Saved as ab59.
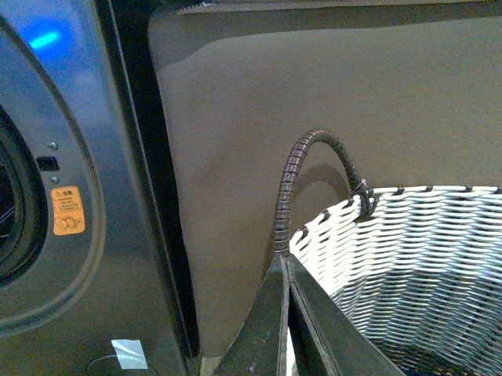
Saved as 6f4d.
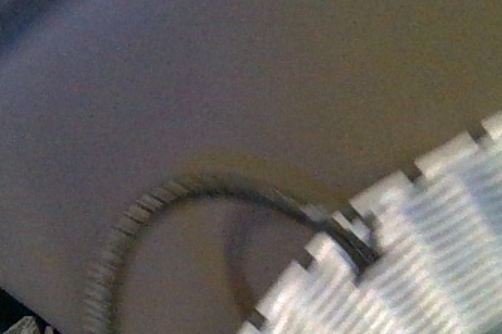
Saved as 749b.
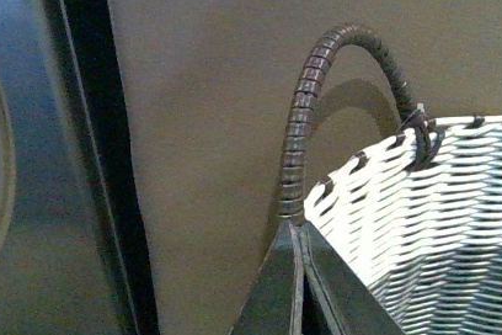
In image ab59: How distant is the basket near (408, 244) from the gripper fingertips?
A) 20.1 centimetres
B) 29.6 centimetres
B)

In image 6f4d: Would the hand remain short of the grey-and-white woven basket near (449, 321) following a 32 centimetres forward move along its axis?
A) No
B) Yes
A)

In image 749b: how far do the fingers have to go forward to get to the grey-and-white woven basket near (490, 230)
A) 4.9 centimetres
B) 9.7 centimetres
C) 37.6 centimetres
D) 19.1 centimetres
D)

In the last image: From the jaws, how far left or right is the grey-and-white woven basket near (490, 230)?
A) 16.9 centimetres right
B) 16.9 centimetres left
A)

